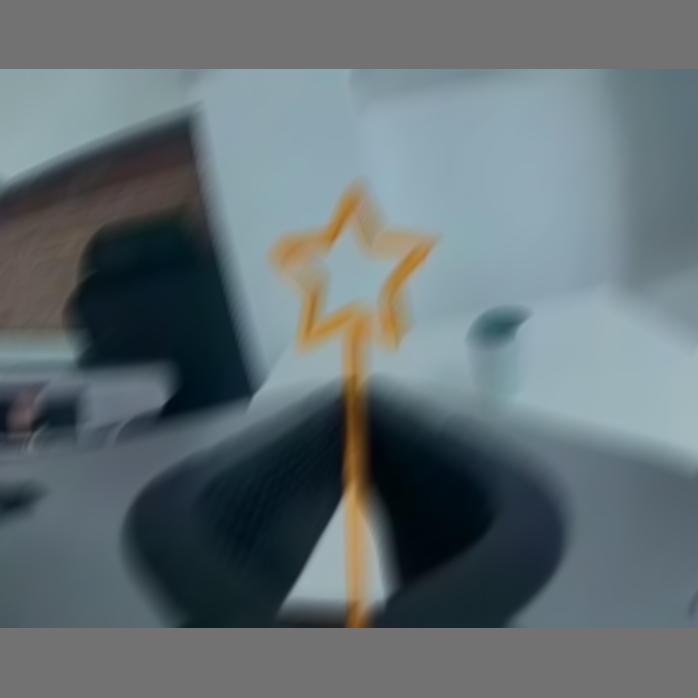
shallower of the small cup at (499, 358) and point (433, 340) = the small cup at (499, 358)
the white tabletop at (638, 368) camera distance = 0.496 m
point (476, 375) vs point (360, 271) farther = point (360, 271)
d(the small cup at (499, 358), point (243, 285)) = 0.628 m
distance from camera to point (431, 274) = 0.963 m
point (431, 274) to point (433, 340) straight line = 0.268 m
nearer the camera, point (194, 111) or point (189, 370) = point (194, 111)
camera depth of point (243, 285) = 0.869 m
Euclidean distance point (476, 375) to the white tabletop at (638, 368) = 0.268 m
